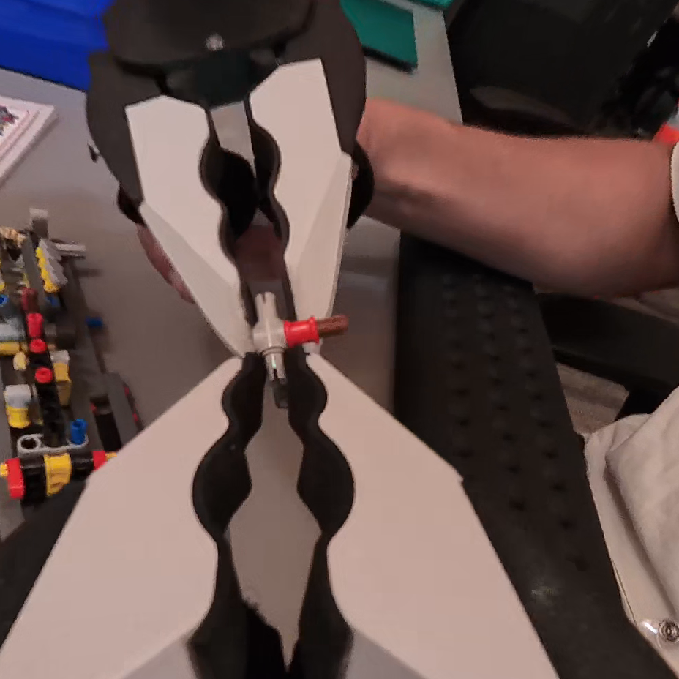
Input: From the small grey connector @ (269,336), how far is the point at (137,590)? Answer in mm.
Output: 84 millimeters
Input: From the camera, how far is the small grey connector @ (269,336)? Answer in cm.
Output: 14.7 centimeters
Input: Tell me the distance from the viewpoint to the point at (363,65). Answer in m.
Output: 0.204 meters
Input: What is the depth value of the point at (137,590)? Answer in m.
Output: 0.070 meters
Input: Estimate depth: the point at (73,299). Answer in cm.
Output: 28.4 centimeters
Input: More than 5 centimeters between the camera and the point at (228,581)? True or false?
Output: True
